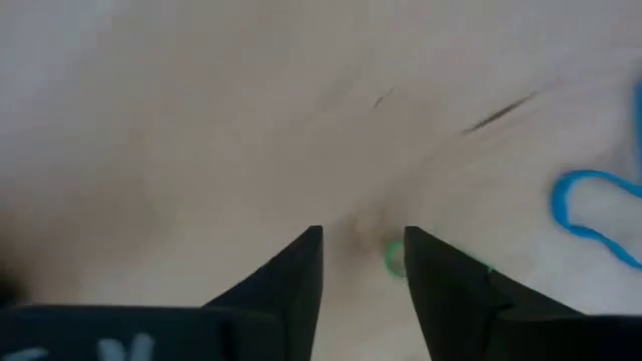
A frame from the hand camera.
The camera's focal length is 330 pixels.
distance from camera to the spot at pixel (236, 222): 16.7 cm
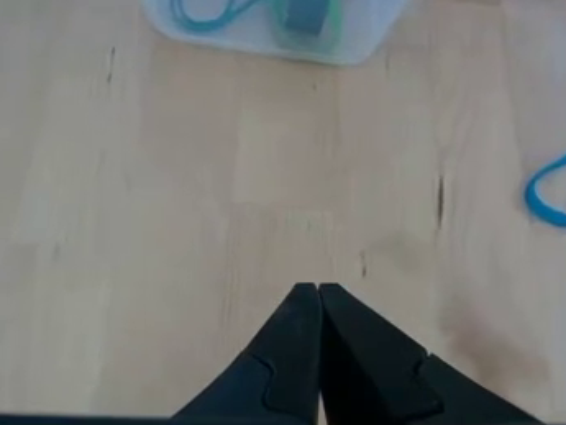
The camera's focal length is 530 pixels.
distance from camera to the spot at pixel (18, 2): 26.5 cm
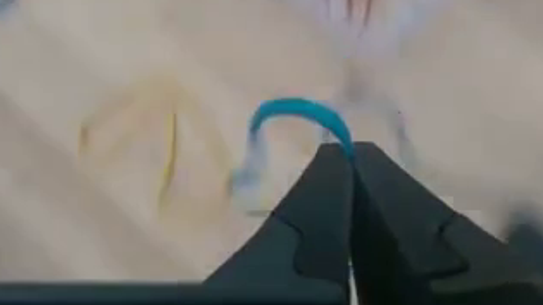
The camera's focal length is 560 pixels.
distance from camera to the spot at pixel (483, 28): 33.0 cm
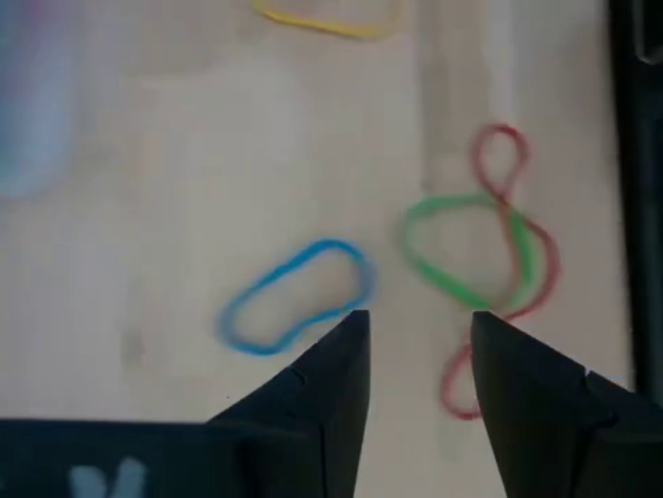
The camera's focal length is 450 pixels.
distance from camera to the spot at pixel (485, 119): 20.9 cm
